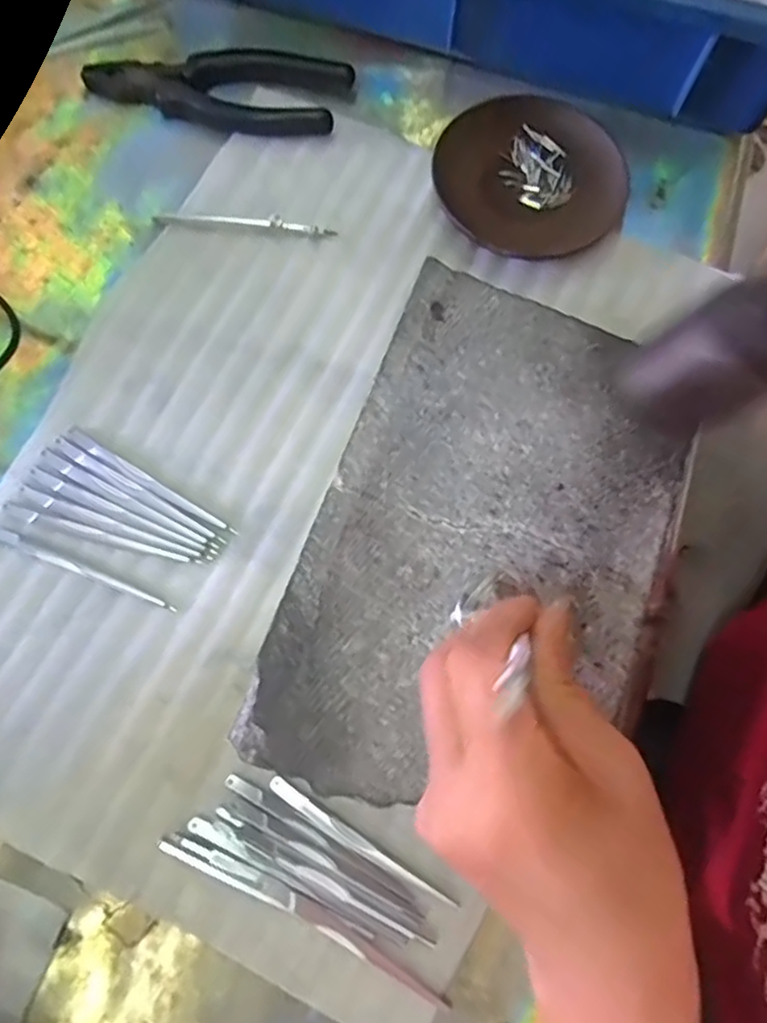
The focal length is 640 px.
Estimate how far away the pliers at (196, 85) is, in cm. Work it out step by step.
Edges: (80, 73), (348, 99)
Physical size across the view ~ 16.7 cm
Size in pixels = sqrt((348 - 80)**2 + (99 - 73)**2) = 269 px
Depth = focal length * physical size / size in pixels = 640 * 16.7 / 269 = 39.7 cm
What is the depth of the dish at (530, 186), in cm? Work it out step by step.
Edges: (431, 177), (629, 177)
Physical size across the view ~ 11.9 cm
Size in pixels = 629 - 431 = 198 px
Depth = focal length * physical size / size in pixels = 640 * 11.9 / 198 = 38.5 cm
